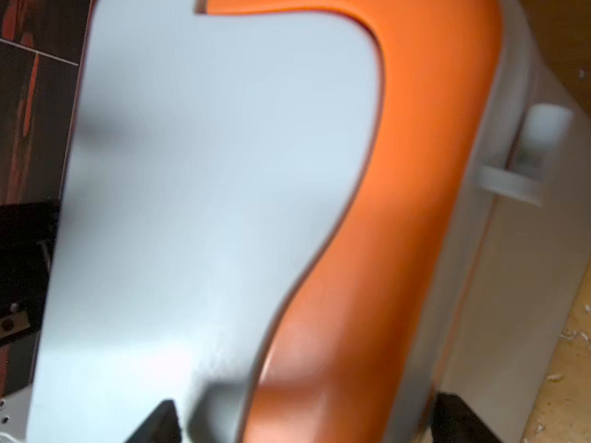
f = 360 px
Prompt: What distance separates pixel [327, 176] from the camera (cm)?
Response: Approx. 8.0 cm

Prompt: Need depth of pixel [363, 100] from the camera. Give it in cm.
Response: Approx. 7.7 cm

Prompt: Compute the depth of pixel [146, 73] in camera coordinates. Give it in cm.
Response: Approx. 11.5 cm

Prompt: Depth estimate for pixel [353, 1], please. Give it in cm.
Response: Approx. 8.0 cm

